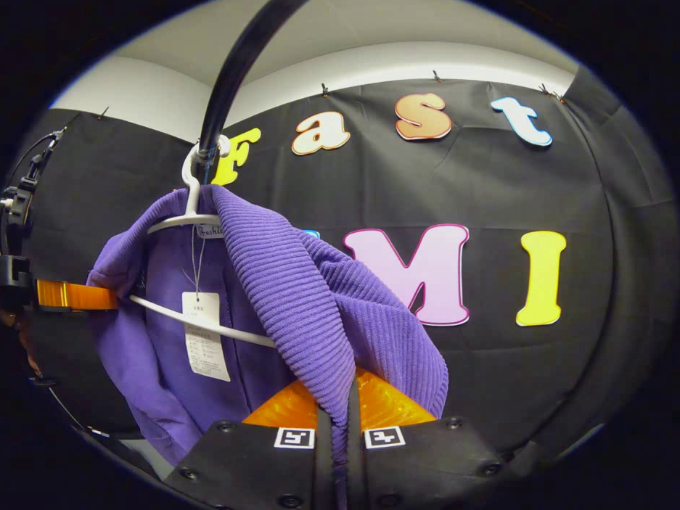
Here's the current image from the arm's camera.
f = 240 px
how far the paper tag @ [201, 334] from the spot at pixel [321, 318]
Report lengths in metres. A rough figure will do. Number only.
0.12
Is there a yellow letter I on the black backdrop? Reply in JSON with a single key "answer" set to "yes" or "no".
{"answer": "yes"}
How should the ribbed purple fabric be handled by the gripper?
Grip it gently and move it slowly so the fabric doesn't stretch or slip off.
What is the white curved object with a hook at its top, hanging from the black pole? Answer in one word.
Hanger
